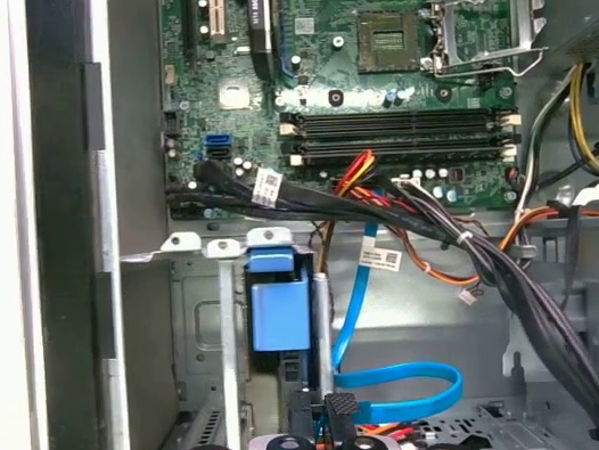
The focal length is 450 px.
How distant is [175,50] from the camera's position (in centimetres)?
31.5

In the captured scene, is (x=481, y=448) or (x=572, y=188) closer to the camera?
(x=481, y=448)

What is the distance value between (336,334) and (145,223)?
0.163 m

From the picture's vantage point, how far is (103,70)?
165 millimetres

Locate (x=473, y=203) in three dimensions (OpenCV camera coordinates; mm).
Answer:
(121, -15, 318)

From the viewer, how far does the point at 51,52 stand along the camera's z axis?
0.158 meters

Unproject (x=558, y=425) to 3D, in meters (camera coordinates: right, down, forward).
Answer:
(0.164, 0.127, 0.282)

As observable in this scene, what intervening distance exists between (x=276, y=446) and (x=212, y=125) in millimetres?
242

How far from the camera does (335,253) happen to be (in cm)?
32.9

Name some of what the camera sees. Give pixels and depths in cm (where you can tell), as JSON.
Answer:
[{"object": "green motherboard", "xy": [384, 64], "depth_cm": 31.7}, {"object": "flat blue data cable", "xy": [416, 408]}]

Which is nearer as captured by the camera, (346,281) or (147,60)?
(147,60)

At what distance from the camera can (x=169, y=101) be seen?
12.37 inches

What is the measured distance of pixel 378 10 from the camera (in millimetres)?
317

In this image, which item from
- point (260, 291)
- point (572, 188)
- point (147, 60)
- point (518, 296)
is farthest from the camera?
point (572, 188)

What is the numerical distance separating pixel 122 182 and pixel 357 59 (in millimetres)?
201

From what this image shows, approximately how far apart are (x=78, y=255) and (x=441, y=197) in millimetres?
238

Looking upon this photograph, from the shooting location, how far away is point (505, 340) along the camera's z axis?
33.2 centimetres

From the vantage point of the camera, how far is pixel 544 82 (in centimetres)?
32.8
